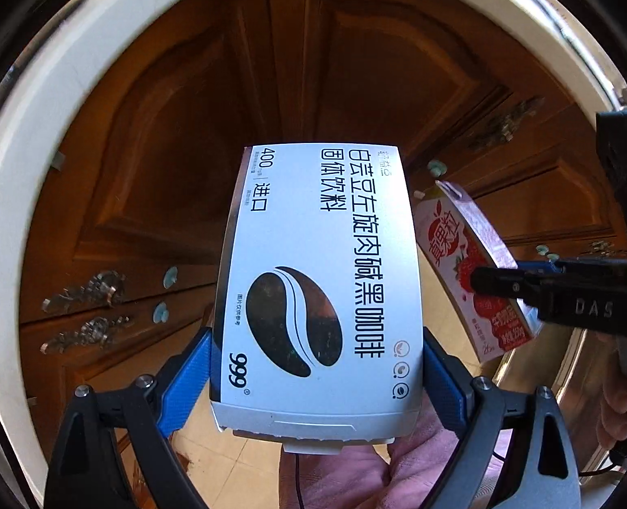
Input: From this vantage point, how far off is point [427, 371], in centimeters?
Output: Relative to the camera, point [427, 371] sits at a depth of 8.9 centimeters.
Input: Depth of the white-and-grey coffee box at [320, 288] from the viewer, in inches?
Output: The camera is separated from the white-and-grey coffee box at [320, 288] by 4.2 inches.
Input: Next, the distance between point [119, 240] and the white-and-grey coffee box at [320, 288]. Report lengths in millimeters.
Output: Measured point to point, point [119, 240] and the white-and-grey coffee box at [320, 288] are 228 millimeters apart.
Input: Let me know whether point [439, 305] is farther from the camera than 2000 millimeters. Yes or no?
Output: no
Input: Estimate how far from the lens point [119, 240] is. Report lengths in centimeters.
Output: In camera coordinates, point [119, 240] has a depth of 20.3 centimeters.
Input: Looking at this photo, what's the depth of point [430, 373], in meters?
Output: Looking through the camera, point [430, 373] is about 0.086 meters away.
